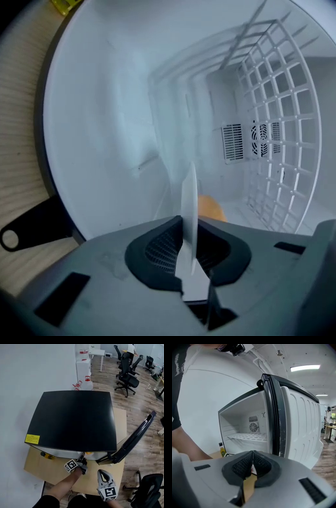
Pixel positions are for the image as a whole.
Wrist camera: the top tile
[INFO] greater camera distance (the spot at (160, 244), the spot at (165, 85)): The spot at (165, 85)
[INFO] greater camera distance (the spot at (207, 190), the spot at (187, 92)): The spot at (207, 190)
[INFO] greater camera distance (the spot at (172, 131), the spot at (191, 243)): The spot at (172, 131)
